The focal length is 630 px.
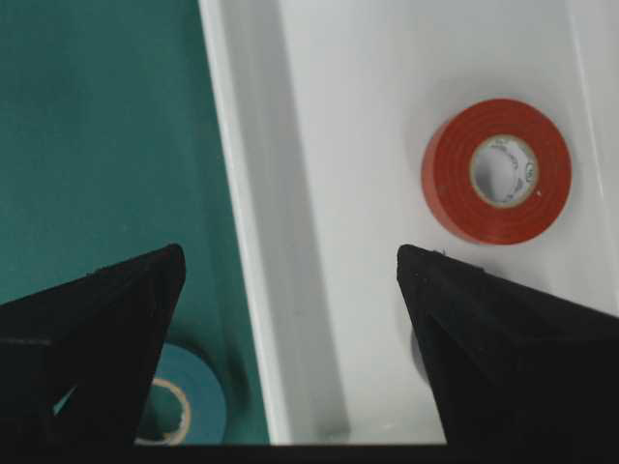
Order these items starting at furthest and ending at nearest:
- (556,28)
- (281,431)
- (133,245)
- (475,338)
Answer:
1. (556,28)
2. (133,245)
3. (281,431)
4. (475,338)

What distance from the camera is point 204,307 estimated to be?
0.311 m

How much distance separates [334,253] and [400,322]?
0.050 metres

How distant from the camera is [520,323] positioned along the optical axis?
0.097 meters

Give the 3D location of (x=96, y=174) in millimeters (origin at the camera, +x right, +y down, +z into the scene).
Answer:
(-102, -33, 305)

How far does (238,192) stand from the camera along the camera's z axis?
276 mm

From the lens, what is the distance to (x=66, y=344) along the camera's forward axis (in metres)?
0.096

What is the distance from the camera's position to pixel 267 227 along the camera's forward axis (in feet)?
0.975

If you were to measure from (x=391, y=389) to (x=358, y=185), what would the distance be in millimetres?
106

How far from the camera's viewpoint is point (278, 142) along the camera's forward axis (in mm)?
316

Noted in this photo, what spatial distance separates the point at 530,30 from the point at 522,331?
28.6 cm

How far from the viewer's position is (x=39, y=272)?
0.986ft

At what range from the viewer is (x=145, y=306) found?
0.132 m

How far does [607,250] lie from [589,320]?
27.0 centimetres

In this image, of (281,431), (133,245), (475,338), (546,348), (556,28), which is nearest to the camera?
(546,348)

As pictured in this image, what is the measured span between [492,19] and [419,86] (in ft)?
0.179

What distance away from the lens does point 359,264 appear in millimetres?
321

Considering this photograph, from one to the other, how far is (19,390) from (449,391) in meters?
0.080

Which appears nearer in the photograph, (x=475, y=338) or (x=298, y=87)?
(x=475, y=338)

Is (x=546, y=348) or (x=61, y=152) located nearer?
(x=546, y=348)

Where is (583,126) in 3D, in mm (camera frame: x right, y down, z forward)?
(150, -63, 338)

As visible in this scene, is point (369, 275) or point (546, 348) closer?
point (546, 348)

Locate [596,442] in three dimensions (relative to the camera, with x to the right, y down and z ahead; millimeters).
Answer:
(36, 25, 78)
